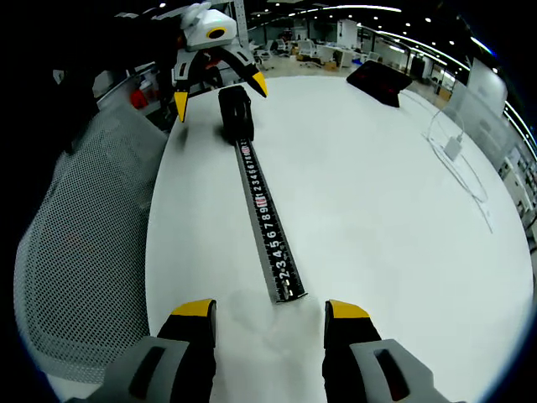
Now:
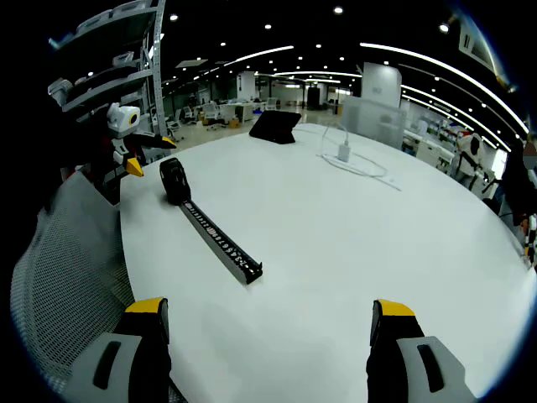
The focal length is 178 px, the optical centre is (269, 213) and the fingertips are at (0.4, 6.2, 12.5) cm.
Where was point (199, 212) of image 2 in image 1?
[255, 165]
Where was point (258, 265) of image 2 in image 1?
[301, 288]
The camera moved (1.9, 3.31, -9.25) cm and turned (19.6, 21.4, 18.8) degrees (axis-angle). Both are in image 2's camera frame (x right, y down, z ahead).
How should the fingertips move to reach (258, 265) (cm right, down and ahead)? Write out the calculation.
In image 1: (301, 288)
Lens distortion: small
With the camera's turn undone = (301, 288) rotated by (-19.6, -21.4, -18.8) degrees = (273, 364)
Disparity in y = 364 - 265 = 99 px
Pixels from centre = 364 - 213 = 151 px
Depth = (focal length × move down - pixels from centre × move ahead) / disparity = (178 × 3.31 - 151 × (-9.25)) / 99 = (589.18 - (-1396.75)) / 99 = 1985.93 / 99 = 20.1 cm
Right of the camera ≈ -1.3 cm
Down from the camera ≈ 6.1 cm
From the fingertips = (right, down, depth) - fingertips = (-1.3, 6.1, 20.1) - (0.4, 6.2, 12.5) = (-1.7, -0.1, 7.6) cm
Between the fingers? no
